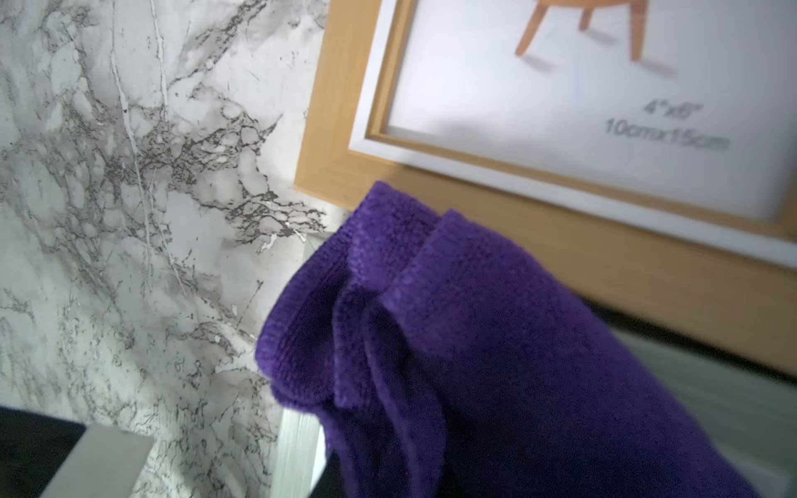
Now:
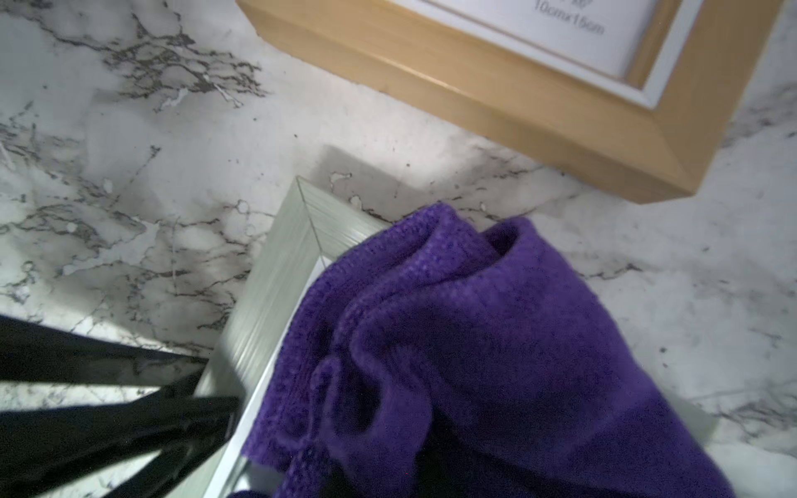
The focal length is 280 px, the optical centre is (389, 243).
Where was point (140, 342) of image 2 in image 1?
[262, 433]
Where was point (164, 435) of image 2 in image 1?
moved
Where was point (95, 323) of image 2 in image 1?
[234, 411]
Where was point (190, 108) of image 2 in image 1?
[279, 250]
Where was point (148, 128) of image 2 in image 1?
[254, 266]
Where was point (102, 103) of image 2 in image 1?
[227, 248]
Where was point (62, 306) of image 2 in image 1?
[216, 395]
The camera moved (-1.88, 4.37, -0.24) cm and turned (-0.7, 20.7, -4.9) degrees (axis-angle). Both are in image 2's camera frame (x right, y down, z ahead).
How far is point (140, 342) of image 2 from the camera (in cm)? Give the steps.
In image 1: (262, 433)
Lens distortion: small, but non-square pixels can throw off triangulation
Estimated depth ≈ 11.5 cm
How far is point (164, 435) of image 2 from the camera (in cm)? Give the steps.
In image 1: it moved, so can't triangulate
Estimated depth ≈ 7.9 cm
